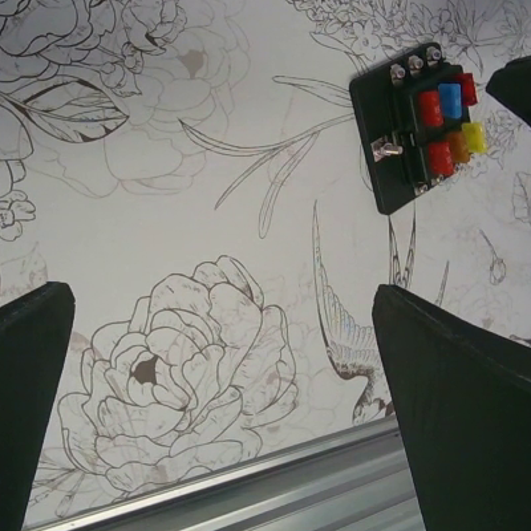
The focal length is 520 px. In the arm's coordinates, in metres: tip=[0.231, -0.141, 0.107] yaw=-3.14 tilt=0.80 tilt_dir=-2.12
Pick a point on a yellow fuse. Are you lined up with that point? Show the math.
Yellow fuse: at (473, 130)
Spot straight below the gripper: (105, 227)
Offset right in the picture ~ 0.211 m
Offset up in the picture ~ 0.042 m
Picture right, in the arm's axes = (cos(yaw), sin(yaw)) = (cos(-3.14), sin(-3.14)) = (-1.000, -0.002)
Picture up, in the arm's axes = (-sin(yaw), cos(yaw)) = (0.002, -1.000)
Move = offset right * picture right + offset up * picture up = 0.211 * (-1.000, -0.002) + 0.042 * (0.002, -1.000) = (-0.211, -0.042) m
Goal = tip + move = (0.231, -0.141) + (-0.211, -0.042) = (0.020, -0.183) m
Distance to move = sqrt((-0.211)**2 + (-0.042)**2) = 0.215 m
Lined up (within 0.02 m)? 0.215 >= 0.02, so no
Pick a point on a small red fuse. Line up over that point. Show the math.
Small red fuse: at (467, 80)
Spot straight below the gripper: (105, 227)
Offset right in the picture ~ 0.208 m
Offset up in the picture ~ 0.070 m
Picture right, in the arm's axes = (cos(yaw), sin(yaw)) = (cos(-3.14), sin(-3.14)) = (-1.000, -0.002)
Picture up, in the arm's axes = (-sin(yaw), cos(yaw)) = (0.002, -1.000)
Move = offset right * picture right + offset up * picture up = 0.208 * (-1.000, -0.002) + 0.070 * (0.002, -1.000) = (-0.208, -0.070) m
Goal = tip + move = (0.231, -0.141) + (-0.208, -0.070) = (0.023, -0.211) m
Distance to move = sqrt((-0.208)**2 + (-0.070)**2) = 0.219 m
Already lined up (within 0.02 m)? 0.219 >= 0.02, so no
